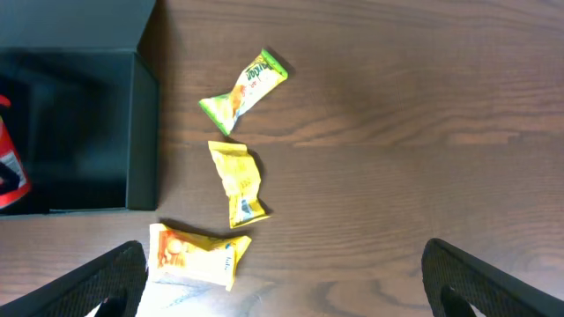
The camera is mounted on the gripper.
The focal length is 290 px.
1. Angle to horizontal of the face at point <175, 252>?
16 degrees
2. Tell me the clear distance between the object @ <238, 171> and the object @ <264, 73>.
12 mm
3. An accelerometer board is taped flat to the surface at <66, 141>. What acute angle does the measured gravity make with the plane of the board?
89 degrees
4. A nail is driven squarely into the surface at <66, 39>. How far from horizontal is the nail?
65 degrees
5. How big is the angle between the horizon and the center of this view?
78 degrees
